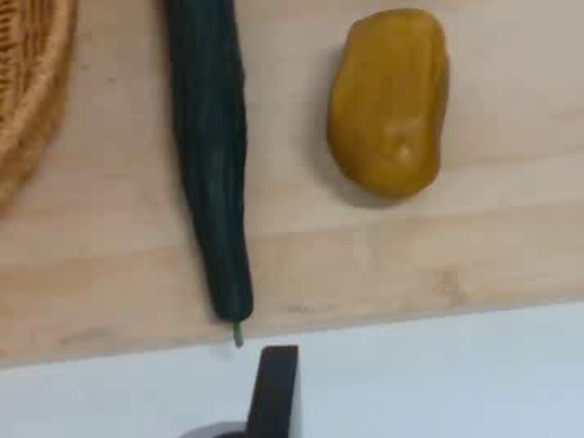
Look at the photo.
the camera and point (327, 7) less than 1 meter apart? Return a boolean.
true
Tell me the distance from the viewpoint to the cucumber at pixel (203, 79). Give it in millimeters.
480 millimeters
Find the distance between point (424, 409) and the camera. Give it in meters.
0.438 meters
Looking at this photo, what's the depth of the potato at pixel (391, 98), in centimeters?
45.4 centimeters
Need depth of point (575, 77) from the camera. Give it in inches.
19.4 inches
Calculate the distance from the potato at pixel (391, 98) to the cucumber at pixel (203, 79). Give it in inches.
3.6 inches
